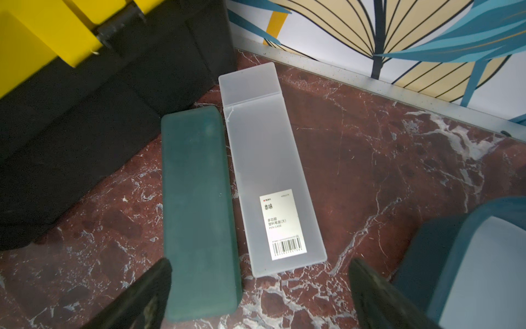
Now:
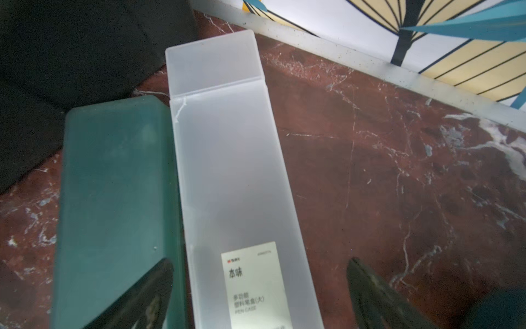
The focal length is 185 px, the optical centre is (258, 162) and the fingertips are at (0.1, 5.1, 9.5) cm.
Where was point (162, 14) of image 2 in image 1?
[219, 56]
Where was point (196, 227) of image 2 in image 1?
[243, 183]
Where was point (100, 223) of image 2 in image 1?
[187, 180]
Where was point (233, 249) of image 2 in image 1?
[266, 194]
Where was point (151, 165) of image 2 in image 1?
[214, 148]
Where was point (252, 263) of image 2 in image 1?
[278, 201]
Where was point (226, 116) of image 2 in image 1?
[259, 117]
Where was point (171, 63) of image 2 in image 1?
[222, 85]
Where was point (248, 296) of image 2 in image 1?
[276, 219]
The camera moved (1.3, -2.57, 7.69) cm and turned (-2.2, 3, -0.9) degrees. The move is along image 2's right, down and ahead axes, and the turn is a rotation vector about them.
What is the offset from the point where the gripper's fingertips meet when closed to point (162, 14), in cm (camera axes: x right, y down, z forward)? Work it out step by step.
In image 1: (219, 56)
Lens distortion: small
With the camera's turn undone = (219, 56) rotated by (2.2, -3, 0.9) degrees = (210, 44)
Parallax in x = 210 - 162 = 48 px
Pixels from centre = 210 - 258 = -48 px
Depth = (focal length * move right - pixels from centre * move ahead) / parallax = (185 * 1.3 - (-48) * 7.69) / 48 = (240.5 - (-369.12)) / 48 = 609.62 / 48 = 12.7 cm
Right of the camera ≈ -6.6 cm
Down from the camera ≈ -9.5 cm
From the fingertips = (right, down, depth) - fingertips = (-6.6, -9.5, 12.7) - (0.1, 5.1, 9.5) = (-6.7, -14.6, 3.2) cm
If I closed now, would that point be between the fingertips? no
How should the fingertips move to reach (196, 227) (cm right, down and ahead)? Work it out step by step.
In image 1: (243, 183)
Lens distortion: small
With the camera's turn undone = (243, 183) rotated by (2.2, -3, 0.9) degrees = (233, 176)
Parallax in y = 176 - 227 = -51 px
Pixels from centre = 176 - 162 = 14 px
Depth = (focal length * move down - pixels from centre * move ahead) / parallax = (185 * (-2.57) - 14 * 7.69) / (-51) = (-475.45 - 107.66) / (-51) = -583.11 / (-51) = 11.4 cm
Right of the camera ≈ -3.8 cm
Down from the camera ≈ 3.8 cm
From the fingertips = (right, down, depth) - fingertips = (-3.8, 3.8, 11.4) - (0.1, 5.1, 9.5) = (-3.9, -1.3, 1.9) cm
If I closed now, would that point be between the fingertips? no
